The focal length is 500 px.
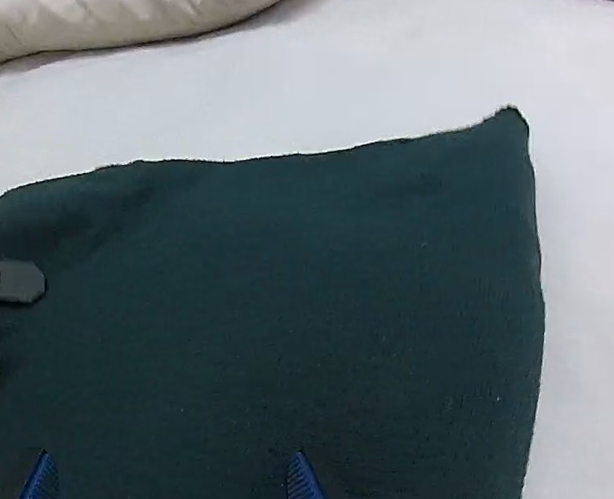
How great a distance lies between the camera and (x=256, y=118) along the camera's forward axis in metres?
0.34

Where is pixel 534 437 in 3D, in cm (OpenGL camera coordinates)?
(8.3, -5.9, -15.4)

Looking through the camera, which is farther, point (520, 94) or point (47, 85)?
point (47, 85)

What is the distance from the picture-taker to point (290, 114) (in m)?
0.34

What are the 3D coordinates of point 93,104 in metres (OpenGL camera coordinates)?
(-0.191, 0.142, -0.429)

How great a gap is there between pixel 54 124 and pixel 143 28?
0.16 metres

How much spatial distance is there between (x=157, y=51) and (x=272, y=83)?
0.634 feet

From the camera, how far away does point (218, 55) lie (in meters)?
0.46

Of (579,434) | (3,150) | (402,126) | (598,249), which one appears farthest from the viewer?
(3,150)

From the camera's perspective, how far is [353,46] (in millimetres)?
424

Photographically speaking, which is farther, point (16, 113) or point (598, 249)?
point (16, 113)

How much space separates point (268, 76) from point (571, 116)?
0.24 metres

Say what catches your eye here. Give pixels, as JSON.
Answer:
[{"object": "teal cloth", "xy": [266, 331]}]

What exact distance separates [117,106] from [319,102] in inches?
7.24

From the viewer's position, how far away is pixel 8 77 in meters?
0.60

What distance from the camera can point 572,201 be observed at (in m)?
0.24

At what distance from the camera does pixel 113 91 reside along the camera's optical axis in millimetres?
441

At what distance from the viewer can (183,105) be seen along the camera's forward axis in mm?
383
